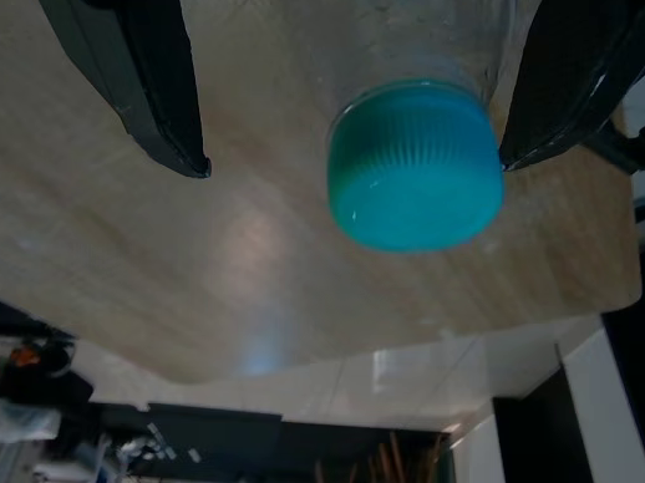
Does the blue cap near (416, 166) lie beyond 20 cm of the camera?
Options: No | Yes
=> No
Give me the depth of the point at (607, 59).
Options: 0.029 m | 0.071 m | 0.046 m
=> 0.071 m
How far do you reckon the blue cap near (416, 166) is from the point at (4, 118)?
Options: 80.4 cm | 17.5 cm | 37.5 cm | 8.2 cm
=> 37.5 cm
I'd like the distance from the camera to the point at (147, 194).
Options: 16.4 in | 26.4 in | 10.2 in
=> 16.4 in
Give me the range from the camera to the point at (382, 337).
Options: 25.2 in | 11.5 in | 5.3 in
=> 25.2 in
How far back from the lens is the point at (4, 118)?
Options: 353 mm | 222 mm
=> 353 mm
